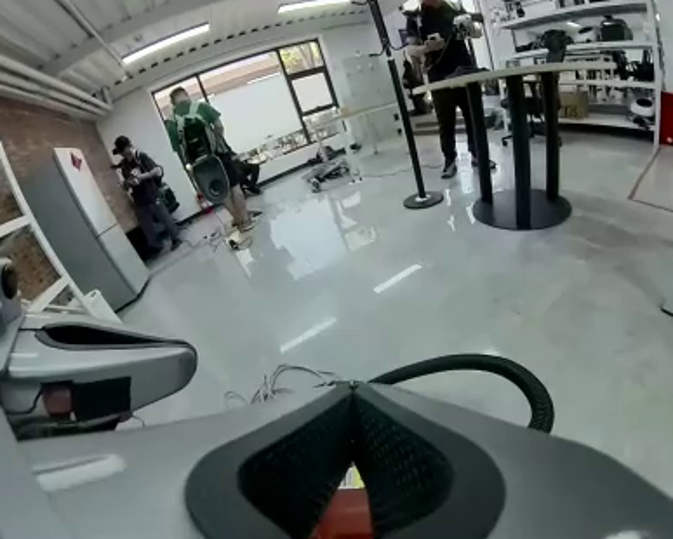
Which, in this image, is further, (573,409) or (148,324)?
(148,324)

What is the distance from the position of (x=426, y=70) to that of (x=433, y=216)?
118.0 centimetres

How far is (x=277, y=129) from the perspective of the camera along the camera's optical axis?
193.35 inches

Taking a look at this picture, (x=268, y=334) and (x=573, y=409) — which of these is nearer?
(x=573, y=409)

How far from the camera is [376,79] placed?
4.547 m

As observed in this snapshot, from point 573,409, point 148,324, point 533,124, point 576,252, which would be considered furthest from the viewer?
point 533,124

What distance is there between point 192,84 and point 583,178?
591.5 centimetres

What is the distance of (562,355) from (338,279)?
97.2 centimetres

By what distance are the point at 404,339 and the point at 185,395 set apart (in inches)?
35.75

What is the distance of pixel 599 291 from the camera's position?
2.144 feet

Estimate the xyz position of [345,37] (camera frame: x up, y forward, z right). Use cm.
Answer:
(467.5, 427.1, 10.6)

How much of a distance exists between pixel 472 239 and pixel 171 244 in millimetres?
3923

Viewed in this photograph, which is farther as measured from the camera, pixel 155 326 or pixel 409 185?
pixel 409 185

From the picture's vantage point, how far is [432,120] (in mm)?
4376

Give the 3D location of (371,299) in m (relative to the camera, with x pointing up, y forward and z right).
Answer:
(-0.126, 1.072, 0.142)

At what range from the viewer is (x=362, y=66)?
4362 millimetres

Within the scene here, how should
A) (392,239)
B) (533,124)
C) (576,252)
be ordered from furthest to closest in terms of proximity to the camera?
(533,124) > (392,239) > (576,252)

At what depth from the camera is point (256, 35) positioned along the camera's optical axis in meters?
3.871

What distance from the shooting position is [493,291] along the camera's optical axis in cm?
86.0

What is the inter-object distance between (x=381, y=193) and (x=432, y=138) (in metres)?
2.446

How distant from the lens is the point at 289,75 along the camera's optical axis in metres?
4.557

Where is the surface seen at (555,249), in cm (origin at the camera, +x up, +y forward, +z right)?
(8.3, 89.6, 91.6)

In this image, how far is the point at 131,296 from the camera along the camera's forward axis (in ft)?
6.848
